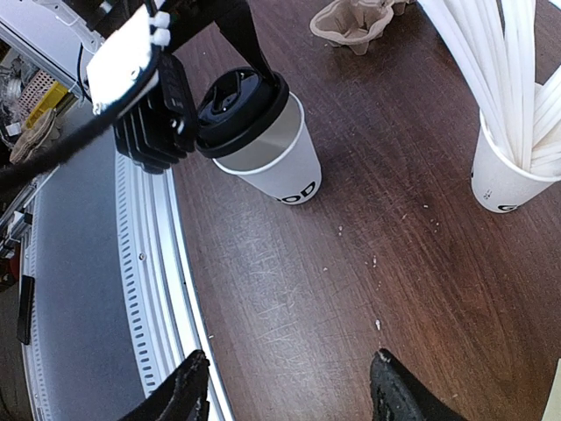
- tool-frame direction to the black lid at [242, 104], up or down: up
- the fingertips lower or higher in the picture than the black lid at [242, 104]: lower
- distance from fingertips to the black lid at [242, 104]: 6 inches
